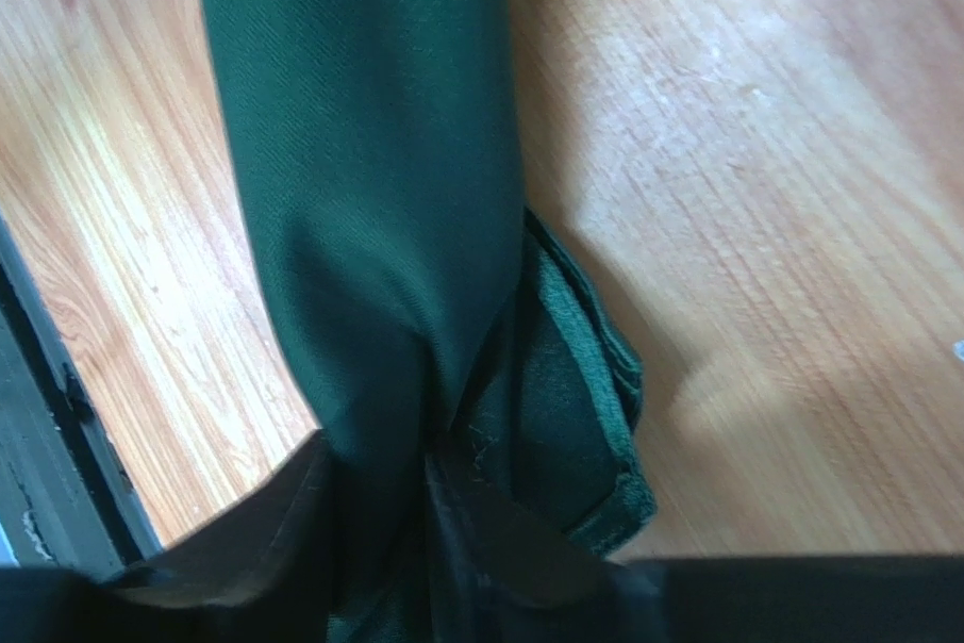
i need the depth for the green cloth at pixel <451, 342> 12.4cm
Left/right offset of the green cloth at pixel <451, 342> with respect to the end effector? right by 1.2cm
